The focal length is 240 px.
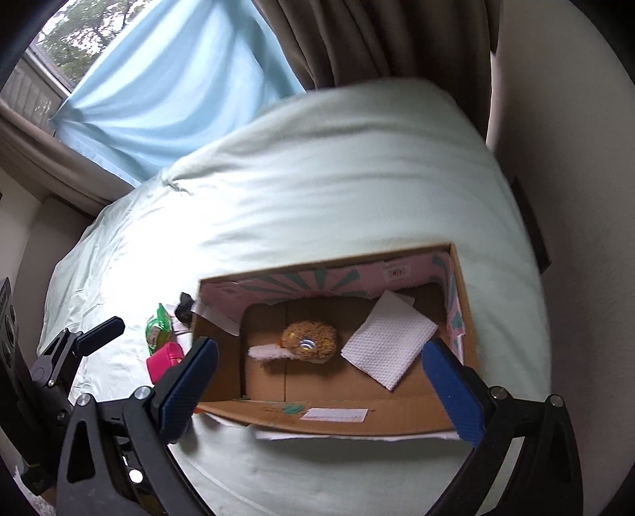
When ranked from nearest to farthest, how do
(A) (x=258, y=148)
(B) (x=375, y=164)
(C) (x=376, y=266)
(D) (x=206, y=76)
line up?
(C) (x=376, y=266) < (B) (x=375, y=164) < (A) (x=258, y=148) < (D) (x=206, y=76)

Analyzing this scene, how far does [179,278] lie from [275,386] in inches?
13.42

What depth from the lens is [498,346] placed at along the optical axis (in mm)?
232

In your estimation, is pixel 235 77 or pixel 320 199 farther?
pixel 235 77

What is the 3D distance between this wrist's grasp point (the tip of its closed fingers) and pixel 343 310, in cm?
19.7

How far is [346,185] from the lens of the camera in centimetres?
40.2

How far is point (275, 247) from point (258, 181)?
0.18m

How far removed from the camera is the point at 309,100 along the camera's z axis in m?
0.48

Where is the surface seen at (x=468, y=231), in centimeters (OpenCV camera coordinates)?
(21.5, -5.6, 29.7)

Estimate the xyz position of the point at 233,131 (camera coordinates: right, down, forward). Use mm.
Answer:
(-231, -376, 553)

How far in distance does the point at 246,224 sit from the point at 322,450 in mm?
416

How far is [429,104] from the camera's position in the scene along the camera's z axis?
1.261 feet

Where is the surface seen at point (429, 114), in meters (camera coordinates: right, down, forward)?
(0.224, -0.314, 0.380)

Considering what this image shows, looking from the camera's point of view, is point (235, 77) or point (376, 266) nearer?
point (376, 266)

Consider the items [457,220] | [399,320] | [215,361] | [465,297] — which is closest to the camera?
[215,361]

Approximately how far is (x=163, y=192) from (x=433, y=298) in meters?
0.84

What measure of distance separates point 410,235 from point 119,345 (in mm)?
794

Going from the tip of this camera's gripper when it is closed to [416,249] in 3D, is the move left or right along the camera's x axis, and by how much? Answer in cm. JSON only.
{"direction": "right", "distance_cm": 9.4}

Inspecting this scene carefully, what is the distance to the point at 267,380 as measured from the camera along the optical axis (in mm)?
329

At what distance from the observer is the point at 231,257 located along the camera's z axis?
17.61 inches

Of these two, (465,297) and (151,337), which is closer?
(465,297)

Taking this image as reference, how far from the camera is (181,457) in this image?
1.060 feet

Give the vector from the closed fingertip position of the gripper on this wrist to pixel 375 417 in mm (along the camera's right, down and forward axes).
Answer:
(56, 111, 78)

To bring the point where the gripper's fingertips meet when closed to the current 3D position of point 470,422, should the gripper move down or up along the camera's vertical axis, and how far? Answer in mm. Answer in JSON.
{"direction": "down", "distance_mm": 20}

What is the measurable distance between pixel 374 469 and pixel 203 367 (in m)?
0.27

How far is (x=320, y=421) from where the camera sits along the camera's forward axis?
21.4 cm

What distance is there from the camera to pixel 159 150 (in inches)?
35.58
